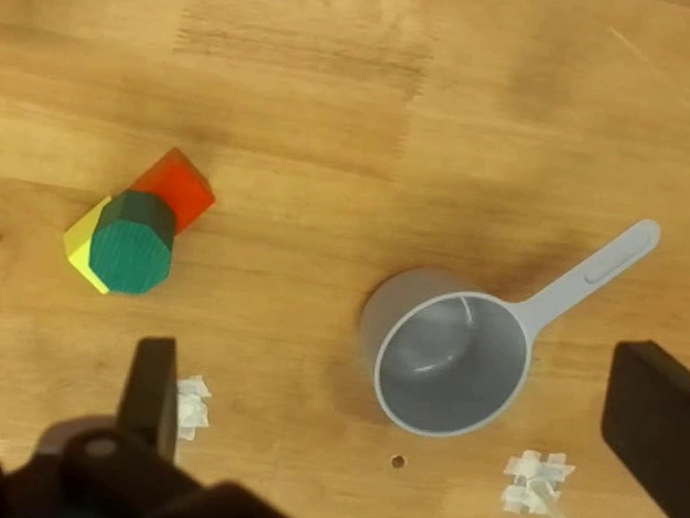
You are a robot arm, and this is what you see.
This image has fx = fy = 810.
(1) Jaw opening for the green faceted block located at (130,248)?
(A) 143 millimeters
(B) 36 millimeters
(C) 72 millimeters
(D) 18 millimeters
Solution: B
